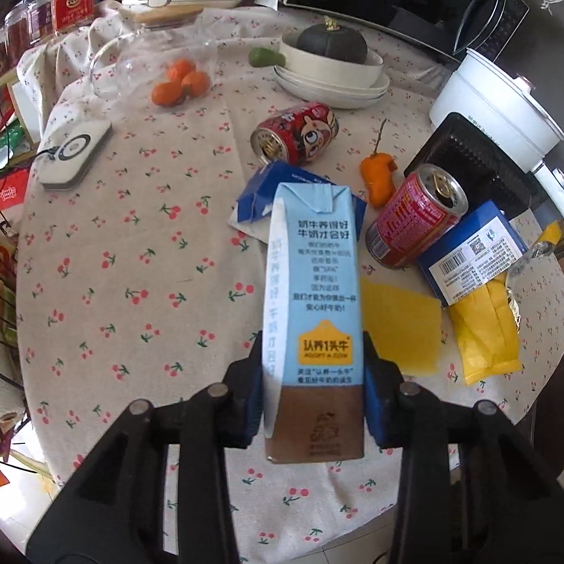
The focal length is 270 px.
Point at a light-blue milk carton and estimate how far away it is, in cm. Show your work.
Pixel: (313, 304)
Opposite edges: (263, 323), (362, 323)
Size in the image = 362 - 263 = 99 px
True size: about 3.6 cm
Depth = focal length * true size / size in the image = 270 * 3.6 / 99 = 9.8 cm
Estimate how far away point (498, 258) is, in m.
0.168
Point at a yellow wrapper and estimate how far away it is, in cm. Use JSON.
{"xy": [486, 334], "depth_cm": 17.5}
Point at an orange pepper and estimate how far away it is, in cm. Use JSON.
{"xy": [378, 174], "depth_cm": 24.6}
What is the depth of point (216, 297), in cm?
17.7
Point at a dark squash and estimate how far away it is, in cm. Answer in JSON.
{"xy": [332, 45], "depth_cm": 25.3}
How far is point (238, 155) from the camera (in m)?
0.238
